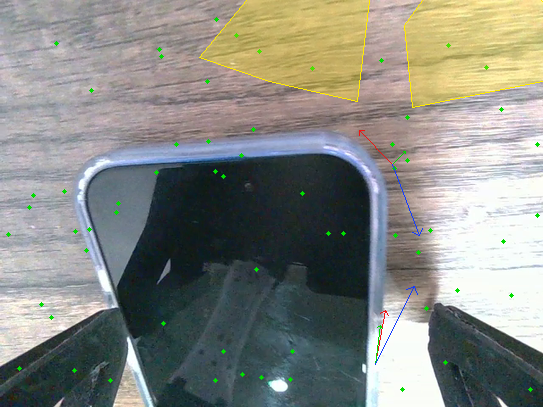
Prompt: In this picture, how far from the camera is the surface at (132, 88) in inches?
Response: The scene depth at the surface at (132, 88) is 3.2 inches.

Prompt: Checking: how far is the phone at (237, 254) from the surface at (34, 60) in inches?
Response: The phone at (237, 254) and the surface at (34, 60) sit about 2.7 inches from each other.

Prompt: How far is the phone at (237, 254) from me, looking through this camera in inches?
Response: The image puts the phone at (237, 254) at a depth of 3.3 inches.

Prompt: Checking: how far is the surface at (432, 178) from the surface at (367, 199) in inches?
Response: A string stretched from the surface at (432, 178) to the surface at (367, 199) would measure 0.9 inches.

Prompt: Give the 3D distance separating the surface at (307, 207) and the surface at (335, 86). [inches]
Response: The straight-line distance between the surface at (307, 207) and the surface at (335, 86) is 1.2 inches.

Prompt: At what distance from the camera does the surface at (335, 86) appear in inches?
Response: In this image, the depth of the surface at (335, 86) is roughly 3.0 inches.

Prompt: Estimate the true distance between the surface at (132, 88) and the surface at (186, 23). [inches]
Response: The Euclidean distance from the surface at (132, 88) to the surface at (186, 23) measures 0.8 inches.

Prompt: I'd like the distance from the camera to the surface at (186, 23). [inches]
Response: In this image, the depth of the surface at (186, 23) is roughly 2.9 inches.

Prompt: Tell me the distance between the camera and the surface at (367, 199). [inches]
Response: The camera is separated from the surface at (367, 199) by 2.9 inches.

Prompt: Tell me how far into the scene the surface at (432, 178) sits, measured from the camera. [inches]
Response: The range from the camera to the surface at (432, 178) is 3.3 inches.

